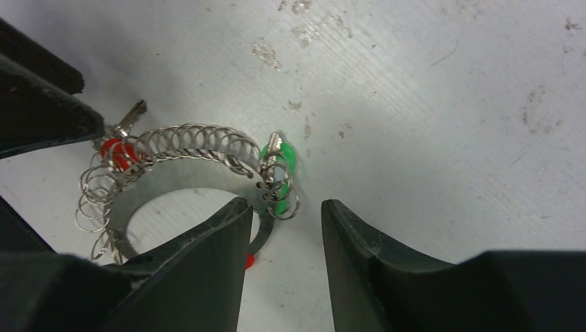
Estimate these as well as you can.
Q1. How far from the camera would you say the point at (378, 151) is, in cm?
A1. 17.5 centimeters.

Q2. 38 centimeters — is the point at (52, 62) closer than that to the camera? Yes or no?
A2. yes

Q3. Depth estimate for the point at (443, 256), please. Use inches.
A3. About 7.0 inches from the camera.

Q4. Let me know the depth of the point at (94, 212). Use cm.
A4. That's 22.2 centimeters.

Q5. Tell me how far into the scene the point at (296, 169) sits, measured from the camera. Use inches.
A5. The depth is 7.3 inches.

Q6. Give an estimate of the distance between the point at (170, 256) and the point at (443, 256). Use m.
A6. Somewhere around 0.162 meters.

